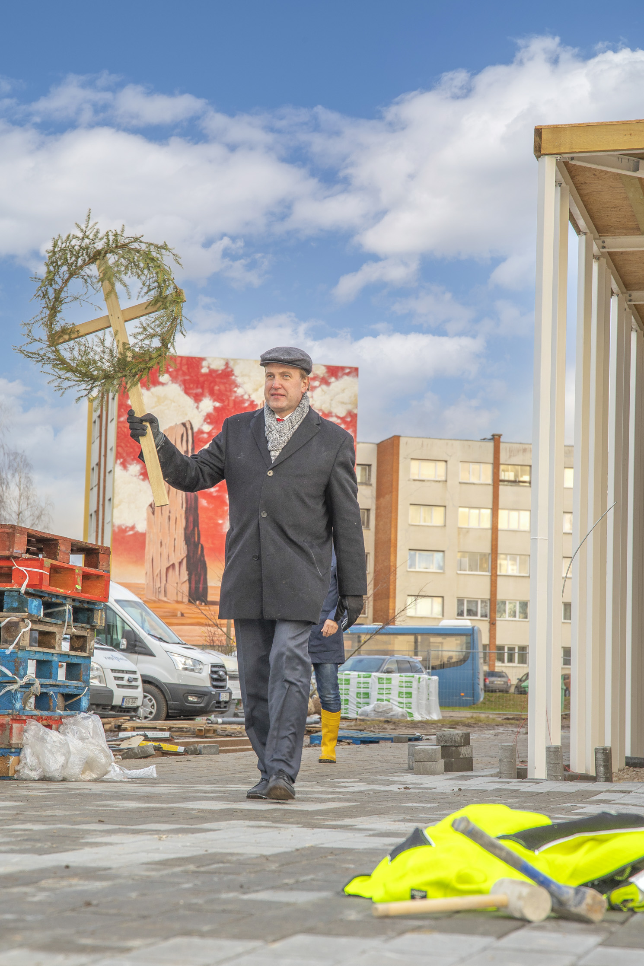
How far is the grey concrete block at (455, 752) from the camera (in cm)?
835.2
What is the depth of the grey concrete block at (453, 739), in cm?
836.7
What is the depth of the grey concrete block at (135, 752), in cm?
961.7
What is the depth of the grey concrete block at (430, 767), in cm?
788.9
